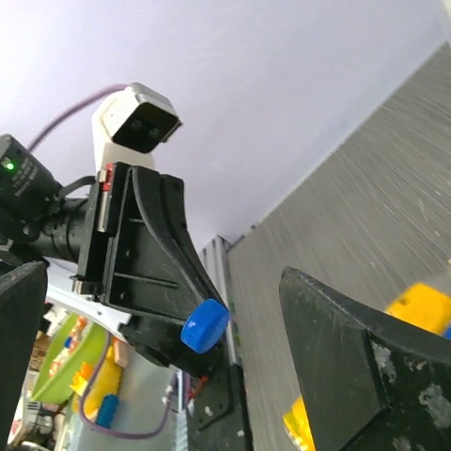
Two claims: the blue cap at (203, 328) is to the left of the yellow bottle at (425, 305), or the blue cap at (203, 328) is to the right of the yellow bottle at (425, 305), from the camera's view. Which direction appears in the true claim: right or left?
Answer: left
First claim: the blue cap at (203, 328) is not nearer the camera than the yellow bottle at (425, 305). Second claim: the yellow bottle at (425, 305) is not nearer the camera than the blue cap at (203, 328). Which is mistaken, the first claim or the second claim?
Answer: the first claim
Reading this image like a line of English text, which would you reach first, the blue cap at (203, 328) or the yellow bottle at (425, 305)?
Answer: the blue cap
